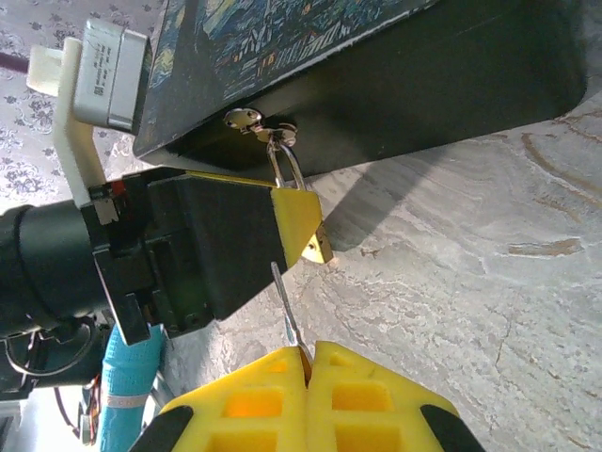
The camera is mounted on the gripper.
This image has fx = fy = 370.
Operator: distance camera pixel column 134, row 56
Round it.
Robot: Looks like 15 cm.
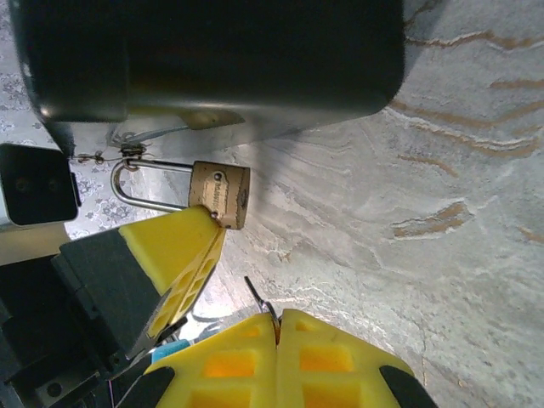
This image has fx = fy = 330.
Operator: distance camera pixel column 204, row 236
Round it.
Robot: Looks like 15 cm.
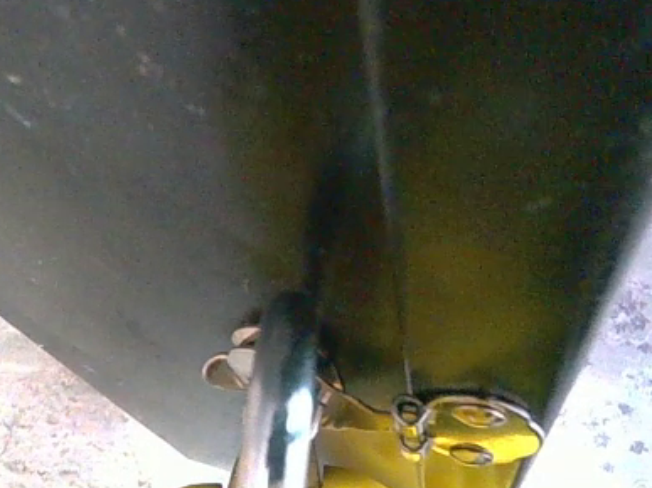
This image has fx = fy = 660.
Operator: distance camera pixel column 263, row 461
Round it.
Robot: Looks like 6 cm.
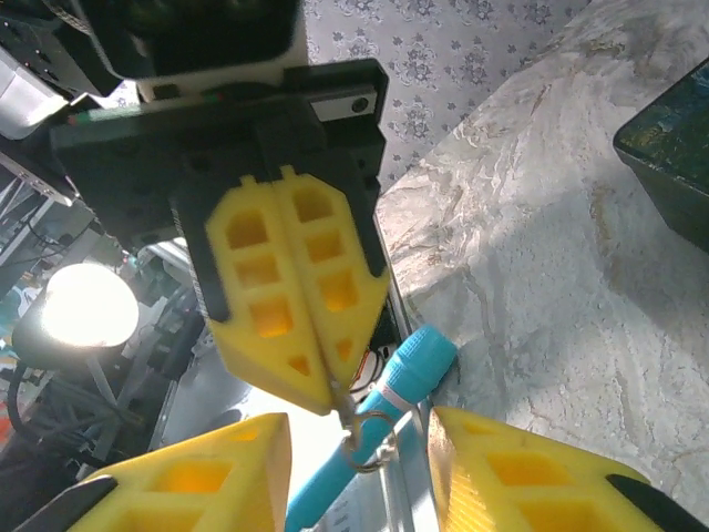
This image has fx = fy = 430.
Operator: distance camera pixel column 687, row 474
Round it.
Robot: Looks like 22 cm.
